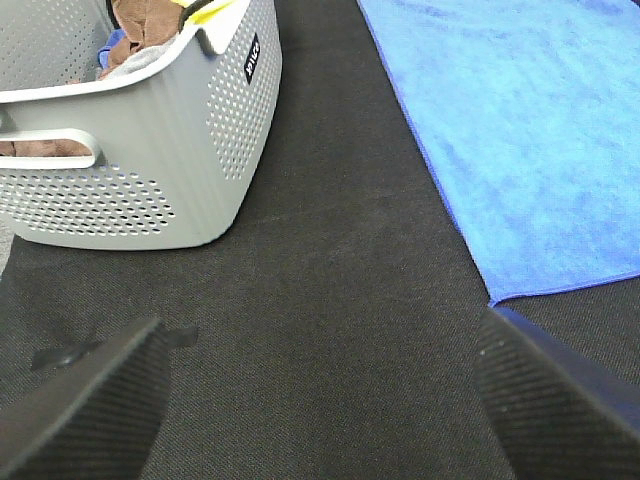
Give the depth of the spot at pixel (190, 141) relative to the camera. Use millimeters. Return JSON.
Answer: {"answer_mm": 363}
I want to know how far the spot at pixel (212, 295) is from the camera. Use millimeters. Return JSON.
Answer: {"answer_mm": 419}
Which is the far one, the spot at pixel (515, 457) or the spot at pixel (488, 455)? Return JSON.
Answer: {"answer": "spot at pixel (488, 455)"}
